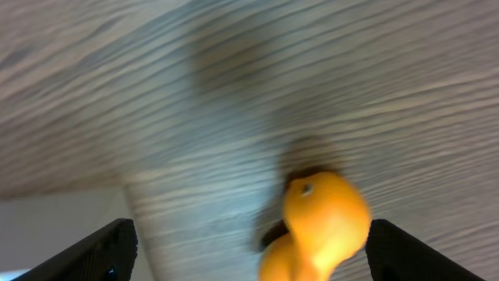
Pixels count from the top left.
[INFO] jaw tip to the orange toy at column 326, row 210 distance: 5 in
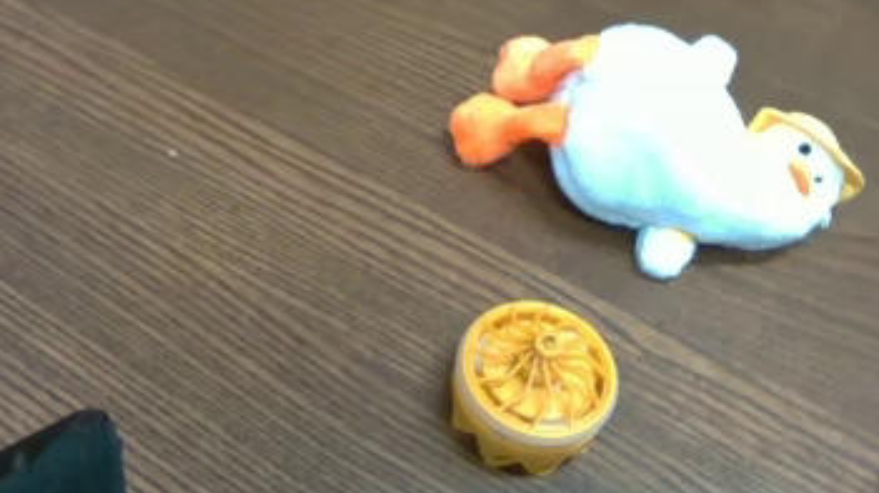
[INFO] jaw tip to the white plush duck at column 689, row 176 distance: 9 in
